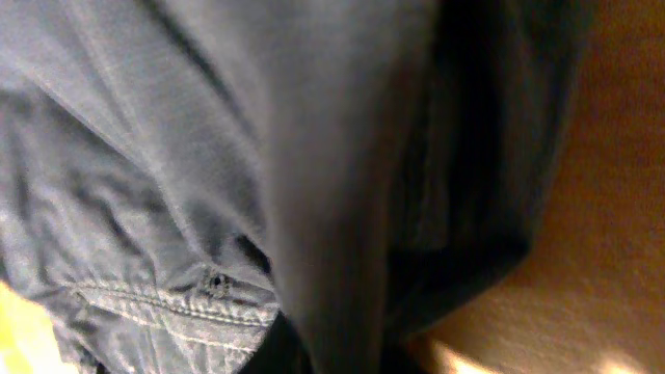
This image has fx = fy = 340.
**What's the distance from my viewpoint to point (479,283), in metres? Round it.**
0.08 meters

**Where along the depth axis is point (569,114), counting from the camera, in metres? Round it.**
0.06 meters

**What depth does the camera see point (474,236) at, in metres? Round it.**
0.08 meters

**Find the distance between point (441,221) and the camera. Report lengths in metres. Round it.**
0.08 meters

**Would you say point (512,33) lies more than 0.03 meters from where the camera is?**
yes

